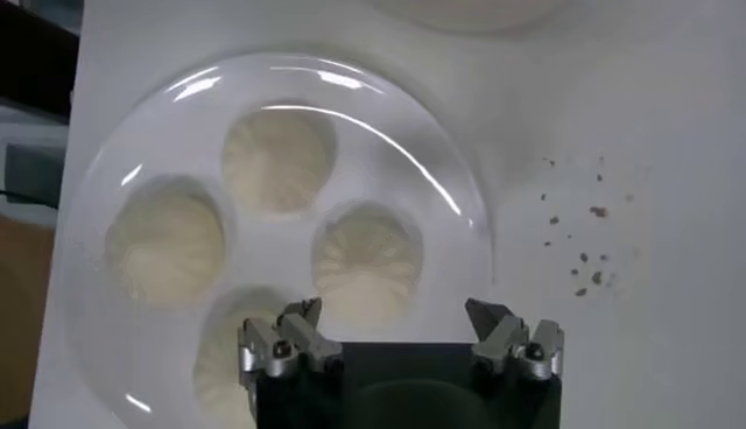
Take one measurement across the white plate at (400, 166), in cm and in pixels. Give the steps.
Physical size ≈ 32.1 cm
Opposite edges: (68, 291), (463, 162)
Size in pixels = √((463 - 68)² + (291 - 162)²) = 416 px
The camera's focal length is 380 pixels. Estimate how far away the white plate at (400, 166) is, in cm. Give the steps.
Depth = focal length · physical size / size in pixels = 380 · 32.1 / 416 = 29.3 cm
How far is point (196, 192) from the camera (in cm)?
30.5
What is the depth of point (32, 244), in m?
1.021
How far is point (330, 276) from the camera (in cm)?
30.9
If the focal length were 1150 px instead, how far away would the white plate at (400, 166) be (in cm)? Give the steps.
Depth = focal length · physical size / size in pixels = 1150 · 32.1 / 416 = 88.7 cm
